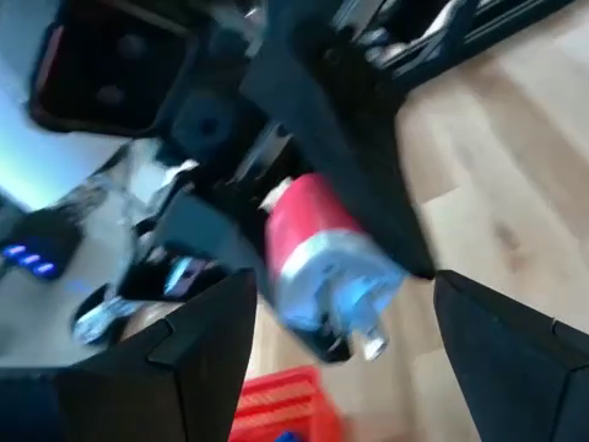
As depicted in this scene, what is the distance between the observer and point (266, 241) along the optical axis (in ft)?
0.453

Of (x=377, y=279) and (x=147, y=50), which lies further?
(x=147, y=50)

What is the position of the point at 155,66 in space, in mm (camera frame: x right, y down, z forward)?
(-48, -54, 140)

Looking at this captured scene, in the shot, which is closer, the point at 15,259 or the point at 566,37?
the point at 566,37

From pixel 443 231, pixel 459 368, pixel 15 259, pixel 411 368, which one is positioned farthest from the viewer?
pixel 15 259

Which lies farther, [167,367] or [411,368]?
[411,368]

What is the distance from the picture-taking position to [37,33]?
11.8 centimetres

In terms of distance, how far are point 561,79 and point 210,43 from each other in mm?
371

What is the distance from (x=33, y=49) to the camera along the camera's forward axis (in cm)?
11.9

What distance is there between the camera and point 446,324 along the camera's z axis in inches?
3.78

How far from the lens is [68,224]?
307.0 cm

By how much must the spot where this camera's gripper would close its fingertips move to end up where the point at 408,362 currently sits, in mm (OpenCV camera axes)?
(67, 83, 174)

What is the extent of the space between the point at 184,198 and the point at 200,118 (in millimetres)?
31

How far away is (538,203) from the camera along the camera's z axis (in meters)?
0.300

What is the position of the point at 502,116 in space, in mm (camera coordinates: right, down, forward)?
(206, -104, 381)

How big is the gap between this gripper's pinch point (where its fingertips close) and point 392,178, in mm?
34

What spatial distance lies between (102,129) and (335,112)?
0.271ft

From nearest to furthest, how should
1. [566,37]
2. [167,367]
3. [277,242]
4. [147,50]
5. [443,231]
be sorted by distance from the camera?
[167,367]
[277,242]
[147,50]
[443,231]
[566,37]

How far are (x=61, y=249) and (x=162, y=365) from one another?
3.301m

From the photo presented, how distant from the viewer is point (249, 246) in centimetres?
13.2

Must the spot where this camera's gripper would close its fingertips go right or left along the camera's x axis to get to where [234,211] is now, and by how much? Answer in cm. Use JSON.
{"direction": "left", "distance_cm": 3.7}

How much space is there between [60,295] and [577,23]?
10.277 ft

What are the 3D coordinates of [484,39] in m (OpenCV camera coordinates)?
(0.222, -0.212, 0.451)

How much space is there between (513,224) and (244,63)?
0.830 ft

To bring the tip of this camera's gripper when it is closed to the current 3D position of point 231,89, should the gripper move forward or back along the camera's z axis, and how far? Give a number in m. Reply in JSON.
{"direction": "forward", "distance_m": 0.037}

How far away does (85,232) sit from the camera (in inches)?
126.52

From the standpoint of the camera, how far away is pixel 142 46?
13.4cm
